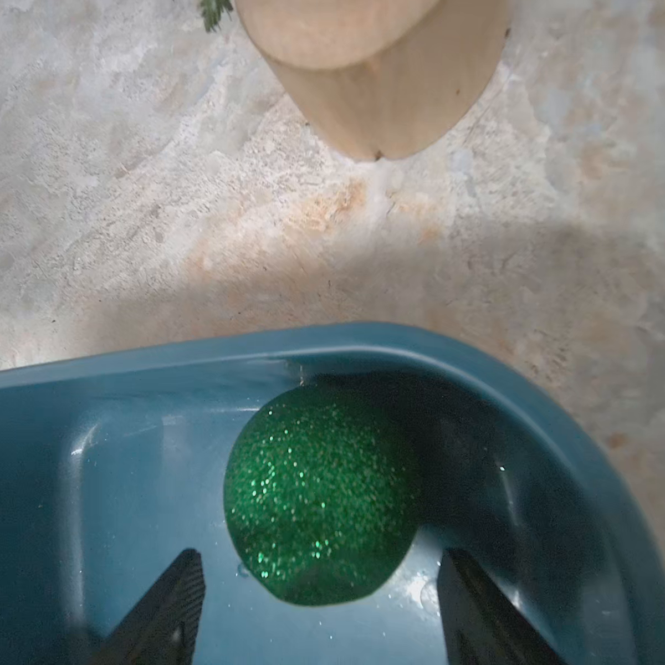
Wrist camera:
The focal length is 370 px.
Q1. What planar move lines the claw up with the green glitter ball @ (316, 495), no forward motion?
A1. 0.001 m left; 0.012 m up

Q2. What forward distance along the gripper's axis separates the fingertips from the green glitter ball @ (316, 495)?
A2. 0.010 m

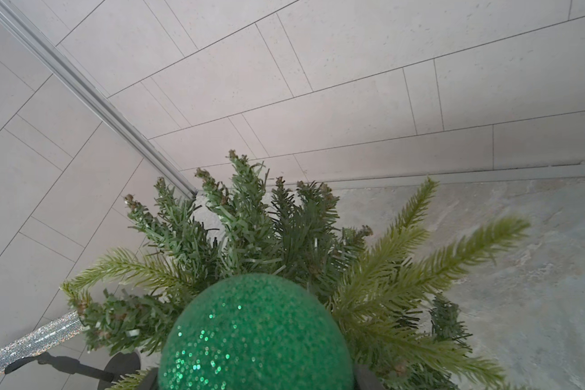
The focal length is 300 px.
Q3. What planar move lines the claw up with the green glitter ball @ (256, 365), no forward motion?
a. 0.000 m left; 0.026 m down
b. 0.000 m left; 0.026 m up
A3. b.

